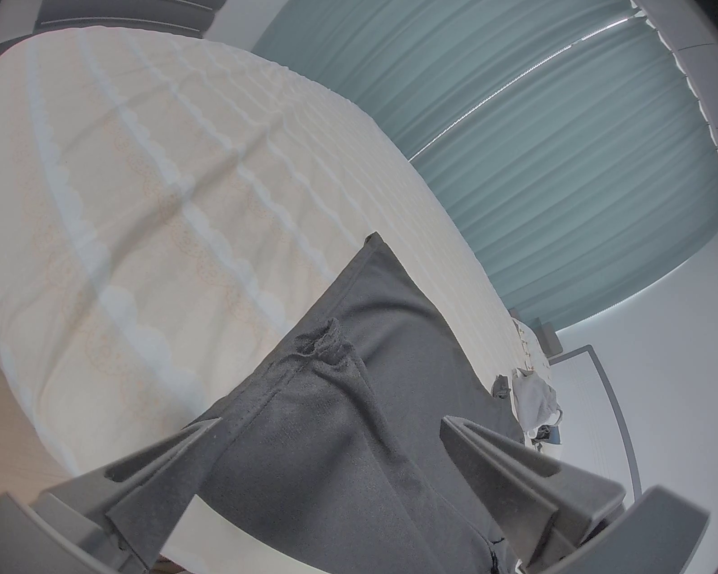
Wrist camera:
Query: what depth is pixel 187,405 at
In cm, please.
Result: 8.7cm
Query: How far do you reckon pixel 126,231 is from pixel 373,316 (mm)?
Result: 207mm
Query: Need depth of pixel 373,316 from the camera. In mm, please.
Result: 227mm
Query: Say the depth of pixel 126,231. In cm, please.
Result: 9.5cm
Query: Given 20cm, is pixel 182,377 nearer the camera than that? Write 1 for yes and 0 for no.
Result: 1
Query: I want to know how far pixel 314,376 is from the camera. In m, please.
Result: 0.151m
